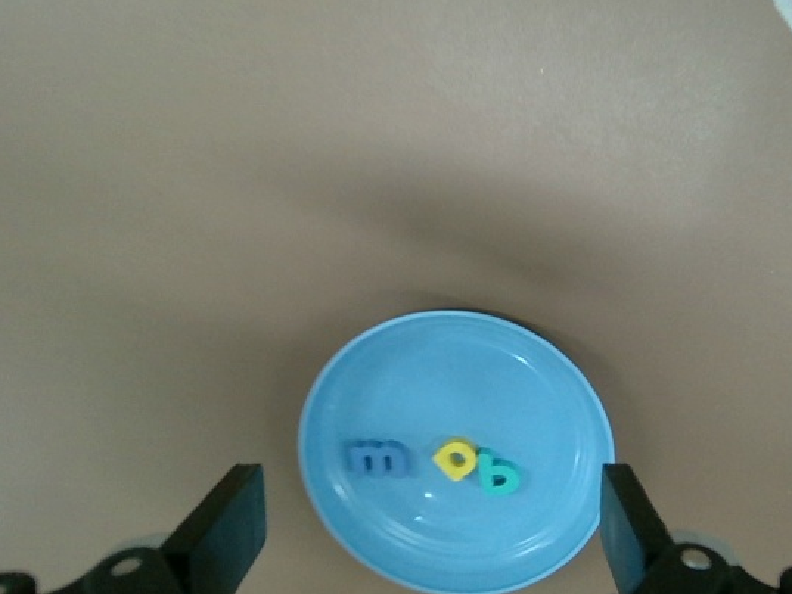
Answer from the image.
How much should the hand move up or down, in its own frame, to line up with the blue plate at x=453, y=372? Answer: 2.6 centimetres down
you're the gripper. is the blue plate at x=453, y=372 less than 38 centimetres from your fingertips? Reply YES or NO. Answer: YES
